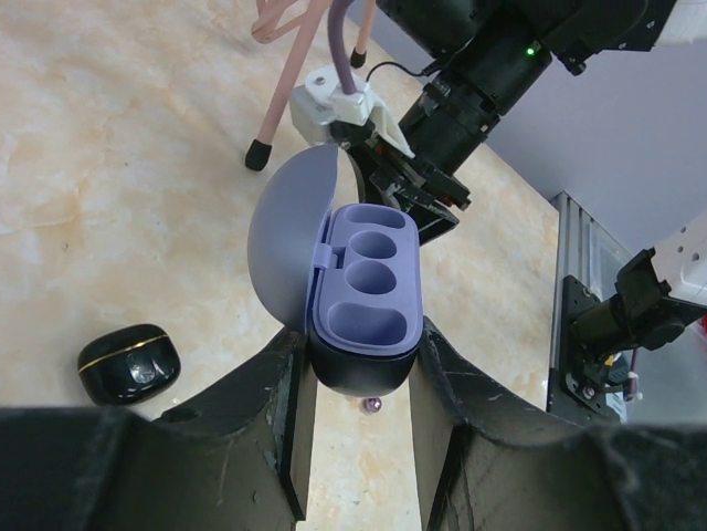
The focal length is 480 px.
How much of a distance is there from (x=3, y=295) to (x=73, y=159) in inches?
4.50

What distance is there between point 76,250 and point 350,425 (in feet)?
0.75

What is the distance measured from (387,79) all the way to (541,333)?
40.2 centimetres

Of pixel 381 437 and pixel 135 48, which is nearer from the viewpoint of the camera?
pixel 381 437

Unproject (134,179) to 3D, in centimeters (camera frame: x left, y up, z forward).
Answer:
(16.7, 6.5, 36.5)

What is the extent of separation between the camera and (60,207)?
32.2 cm

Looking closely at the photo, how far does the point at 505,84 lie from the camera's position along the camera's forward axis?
31.7 cm

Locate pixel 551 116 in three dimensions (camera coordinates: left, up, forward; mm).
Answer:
(-314, 235, 746)

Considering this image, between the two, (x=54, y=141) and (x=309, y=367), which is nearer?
(x=309, y=367)

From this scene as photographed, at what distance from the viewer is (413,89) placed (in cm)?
70.0

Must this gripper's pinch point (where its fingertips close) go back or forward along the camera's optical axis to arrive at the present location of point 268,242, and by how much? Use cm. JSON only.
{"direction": "back", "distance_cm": 3.2}

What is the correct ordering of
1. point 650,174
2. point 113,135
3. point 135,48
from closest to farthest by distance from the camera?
1. point 113,135
2. point 135,48
3. point 650,174

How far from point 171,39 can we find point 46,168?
0.21 metres

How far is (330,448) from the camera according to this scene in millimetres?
345

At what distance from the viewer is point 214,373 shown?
325mm

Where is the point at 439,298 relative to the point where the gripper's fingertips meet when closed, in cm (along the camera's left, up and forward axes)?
(-8.7, -1.5, 34.7)

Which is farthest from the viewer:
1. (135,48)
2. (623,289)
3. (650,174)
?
(650,174)

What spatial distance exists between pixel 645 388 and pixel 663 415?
0.04 meters

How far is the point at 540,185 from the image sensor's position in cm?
82.9

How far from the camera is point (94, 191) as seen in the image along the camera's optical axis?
1.118ft

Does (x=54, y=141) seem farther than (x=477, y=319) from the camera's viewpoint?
No

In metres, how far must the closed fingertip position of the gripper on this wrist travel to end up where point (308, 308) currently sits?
0.04

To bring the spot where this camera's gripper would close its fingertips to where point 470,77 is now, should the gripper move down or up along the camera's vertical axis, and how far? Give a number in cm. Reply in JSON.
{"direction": "up", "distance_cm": 14.4}

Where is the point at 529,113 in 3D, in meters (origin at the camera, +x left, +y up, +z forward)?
(-0.282, 0.242, 0.754)

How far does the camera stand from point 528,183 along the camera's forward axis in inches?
29.99

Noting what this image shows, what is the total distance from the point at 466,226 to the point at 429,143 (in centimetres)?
27.7

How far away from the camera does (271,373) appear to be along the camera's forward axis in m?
0.10
